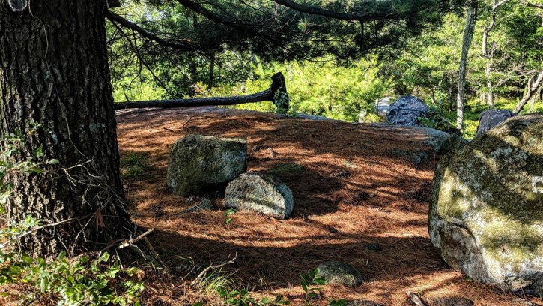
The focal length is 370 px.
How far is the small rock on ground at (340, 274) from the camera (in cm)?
289.6
